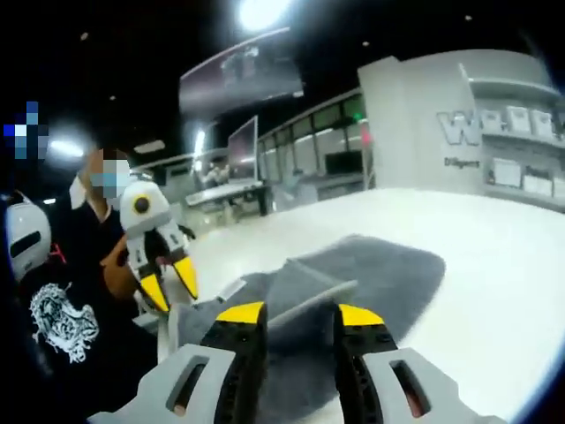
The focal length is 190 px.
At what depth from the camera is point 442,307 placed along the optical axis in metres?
0.143

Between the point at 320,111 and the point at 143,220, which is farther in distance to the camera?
the point at 320,111

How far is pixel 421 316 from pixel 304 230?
370 millimetres

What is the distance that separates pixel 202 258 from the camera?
1.269ft

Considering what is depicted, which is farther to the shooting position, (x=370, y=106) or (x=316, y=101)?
(x=316, y=101)

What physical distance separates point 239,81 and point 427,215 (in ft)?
2.692

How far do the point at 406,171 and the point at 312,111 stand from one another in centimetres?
277.4

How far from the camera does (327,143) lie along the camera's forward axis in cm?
398.5

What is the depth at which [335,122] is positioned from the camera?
11.848 ft

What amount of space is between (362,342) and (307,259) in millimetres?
254

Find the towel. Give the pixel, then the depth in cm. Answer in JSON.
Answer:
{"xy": [371, 278], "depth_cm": 22.3}

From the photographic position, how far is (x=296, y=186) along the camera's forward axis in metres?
2.496

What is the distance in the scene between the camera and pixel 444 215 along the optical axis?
0.432 m

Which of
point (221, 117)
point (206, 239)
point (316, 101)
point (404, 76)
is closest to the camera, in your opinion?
point (206, 239)

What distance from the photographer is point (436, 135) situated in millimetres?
1786

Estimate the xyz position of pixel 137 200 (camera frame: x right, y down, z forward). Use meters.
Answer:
(-0.202, -0.024, 0.180)

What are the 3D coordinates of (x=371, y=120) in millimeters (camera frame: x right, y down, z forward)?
(1185, -1500, 2388)

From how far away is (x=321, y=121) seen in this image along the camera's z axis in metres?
3.870
